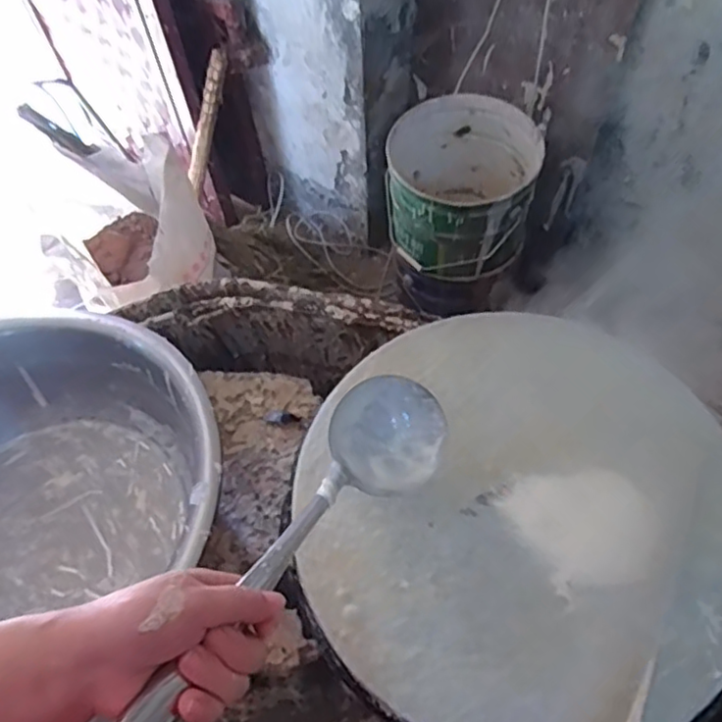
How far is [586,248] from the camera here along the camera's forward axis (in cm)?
153.7

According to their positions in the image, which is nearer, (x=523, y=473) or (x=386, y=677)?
(x=386, y=677)

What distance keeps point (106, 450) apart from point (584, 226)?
1157mm

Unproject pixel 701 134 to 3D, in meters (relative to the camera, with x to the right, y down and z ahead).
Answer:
(0.670, -0.445, 1.272)

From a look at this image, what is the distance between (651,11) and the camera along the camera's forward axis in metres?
1.169

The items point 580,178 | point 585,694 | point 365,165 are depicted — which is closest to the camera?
point 585,694

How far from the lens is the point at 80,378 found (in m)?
0.893

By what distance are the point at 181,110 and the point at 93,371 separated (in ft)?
3.444

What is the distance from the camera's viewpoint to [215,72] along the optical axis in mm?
1488

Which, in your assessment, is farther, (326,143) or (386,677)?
(326,143)

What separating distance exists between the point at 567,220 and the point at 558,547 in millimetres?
1173

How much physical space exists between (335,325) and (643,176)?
0.872 metres

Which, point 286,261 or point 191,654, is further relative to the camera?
point 286,261

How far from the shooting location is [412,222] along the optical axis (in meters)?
1.300

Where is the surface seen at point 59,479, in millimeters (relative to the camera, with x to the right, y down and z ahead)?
(-417, 163, 894)

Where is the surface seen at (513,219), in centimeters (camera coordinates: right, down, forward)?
(29.6, -27.5, 125.5)

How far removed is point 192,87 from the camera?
152.4 cm

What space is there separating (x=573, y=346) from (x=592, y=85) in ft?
3.081

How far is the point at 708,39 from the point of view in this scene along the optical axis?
1.141 meters

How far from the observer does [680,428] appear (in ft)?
1.864

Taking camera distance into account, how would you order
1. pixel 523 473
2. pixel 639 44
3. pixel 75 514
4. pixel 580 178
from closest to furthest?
pixel 523 473 < pixel 75 514 < pixel 639 44 < pixel 580 178

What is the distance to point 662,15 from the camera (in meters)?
1.168

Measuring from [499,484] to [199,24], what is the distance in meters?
1.343
